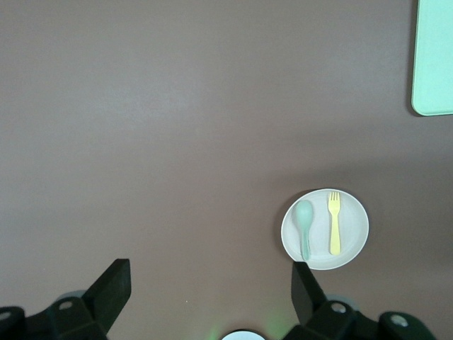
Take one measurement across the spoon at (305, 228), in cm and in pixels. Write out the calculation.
Physical span ≈ 14.2 cm
Edges: (302, 200), (309, 258)
Apparent span = √((309 − 302)² + (258 − 200)²) = 58 px
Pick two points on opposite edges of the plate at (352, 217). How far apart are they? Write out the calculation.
Physical span ≈ 19.8 cm
Edges: (281, 229), (368, 229)
Apparent span = 368 − 281 = 87 px
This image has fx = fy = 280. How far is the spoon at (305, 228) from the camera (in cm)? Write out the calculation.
Distance from the camera = focal length × physical span ÷ apparent span = 280 × 14.2 ÷ 58 = 68.6 cm
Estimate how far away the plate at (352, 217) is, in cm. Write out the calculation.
Distance from the camera = focal length × physical span ÷ apparent span = 280 × 19.8 ÷ 87 = 63.7 cm
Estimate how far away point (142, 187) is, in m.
0.64
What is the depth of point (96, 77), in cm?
58.9
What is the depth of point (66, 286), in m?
0.70
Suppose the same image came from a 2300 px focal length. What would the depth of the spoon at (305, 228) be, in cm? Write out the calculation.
Distance from the camera = focal length × physical span ÷ apparent span = 2300 × 14.2 ÷ 58 = 563.1 cm
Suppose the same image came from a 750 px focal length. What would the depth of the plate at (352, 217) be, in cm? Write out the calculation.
Distance from the camera = focal length × physical span ÷ apparent span = 750 × 19.8 ÷ 87 = 170.7 cm
